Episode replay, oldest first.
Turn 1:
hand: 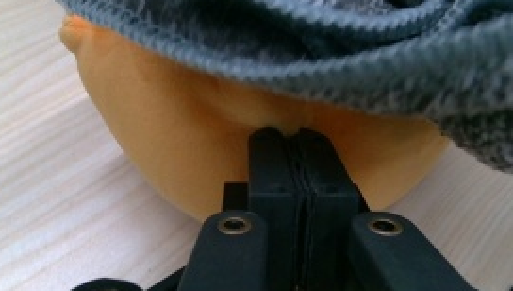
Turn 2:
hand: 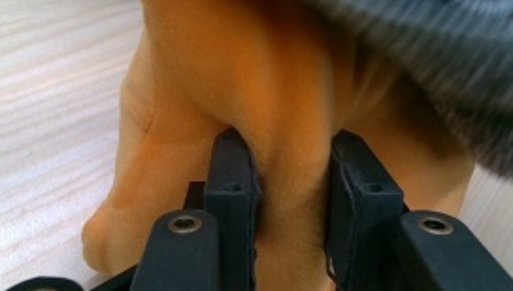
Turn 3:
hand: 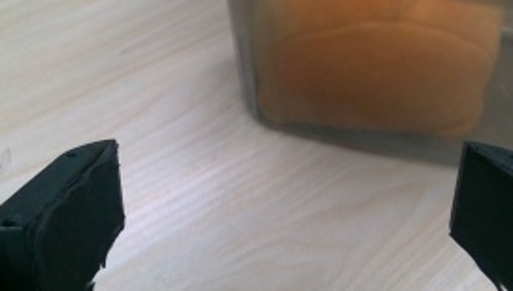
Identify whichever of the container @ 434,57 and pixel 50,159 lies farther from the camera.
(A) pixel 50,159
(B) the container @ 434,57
A
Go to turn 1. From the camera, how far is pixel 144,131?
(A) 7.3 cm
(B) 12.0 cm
B
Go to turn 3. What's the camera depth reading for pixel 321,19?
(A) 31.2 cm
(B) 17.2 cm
B
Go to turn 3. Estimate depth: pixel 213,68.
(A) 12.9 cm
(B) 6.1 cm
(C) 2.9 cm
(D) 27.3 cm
D
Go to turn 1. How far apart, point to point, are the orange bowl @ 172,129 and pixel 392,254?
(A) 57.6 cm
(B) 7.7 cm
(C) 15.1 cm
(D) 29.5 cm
B
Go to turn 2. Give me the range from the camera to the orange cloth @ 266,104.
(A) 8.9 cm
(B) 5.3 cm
A
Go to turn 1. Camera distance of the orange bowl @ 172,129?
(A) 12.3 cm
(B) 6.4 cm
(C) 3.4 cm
A
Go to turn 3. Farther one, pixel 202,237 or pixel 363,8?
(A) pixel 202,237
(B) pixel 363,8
A
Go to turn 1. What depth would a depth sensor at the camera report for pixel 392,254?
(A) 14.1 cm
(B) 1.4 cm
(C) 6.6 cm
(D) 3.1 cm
C
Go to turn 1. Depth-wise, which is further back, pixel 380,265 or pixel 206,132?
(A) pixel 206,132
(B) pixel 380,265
A
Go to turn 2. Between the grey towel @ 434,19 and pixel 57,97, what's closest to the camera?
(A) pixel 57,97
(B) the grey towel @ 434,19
B
